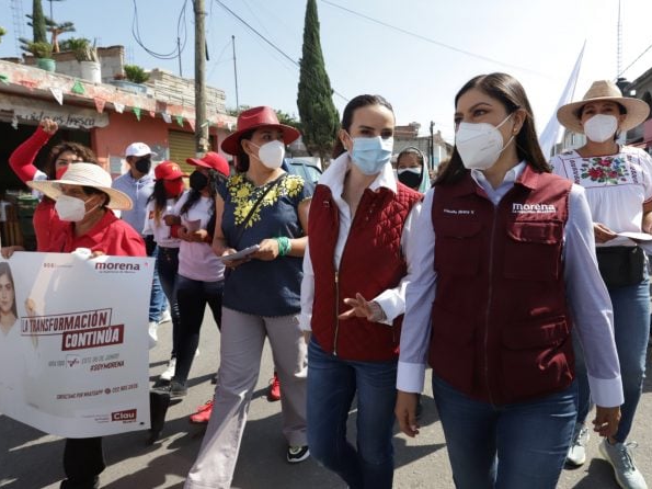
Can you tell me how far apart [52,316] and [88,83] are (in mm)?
9001

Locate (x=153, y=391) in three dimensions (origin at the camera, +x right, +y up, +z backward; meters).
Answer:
(-1.12, -0.96, -3.28)

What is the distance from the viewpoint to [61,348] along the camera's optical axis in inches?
98.4

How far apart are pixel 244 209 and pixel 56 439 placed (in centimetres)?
215

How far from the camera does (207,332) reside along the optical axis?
586 centimetres

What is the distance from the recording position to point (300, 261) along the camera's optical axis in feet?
9.45

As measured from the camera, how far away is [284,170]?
3.37 metres

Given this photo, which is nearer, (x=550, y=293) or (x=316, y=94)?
(x=550, y=293)

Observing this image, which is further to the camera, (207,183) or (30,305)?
(207,183)

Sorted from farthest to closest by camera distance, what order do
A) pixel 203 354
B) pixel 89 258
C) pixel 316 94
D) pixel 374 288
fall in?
pixel 316 94 > pixel 203 354 > pixel 89 258 > pixel 374 288

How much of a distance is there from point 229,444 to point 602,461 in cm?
217

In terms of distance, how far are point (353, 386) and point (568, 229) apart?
3.79 ft

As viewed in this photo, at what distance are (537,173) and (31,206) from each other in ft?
36.9

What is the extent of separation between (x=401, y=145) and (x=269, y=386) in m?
40.1

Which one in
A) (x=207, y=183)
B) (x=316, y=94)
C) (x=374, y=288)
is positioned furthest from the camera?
(x=316, y=94)

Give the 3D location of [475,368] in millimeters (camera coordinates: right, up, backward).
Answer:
(481, -401, -1615)

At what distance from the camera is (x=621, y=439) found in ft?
8.94

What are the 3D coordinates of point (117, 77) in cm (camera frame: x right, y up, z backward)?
(-548, 440, -1325)

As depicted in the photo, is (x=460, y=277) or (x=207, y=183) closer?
(x=460, y=277)

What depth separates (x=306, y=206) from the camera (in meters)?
2.83

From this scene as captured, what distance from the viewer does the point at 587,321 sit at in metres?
1.64

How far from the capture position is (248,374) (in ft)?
9.19

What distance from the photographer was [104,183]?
108 inches
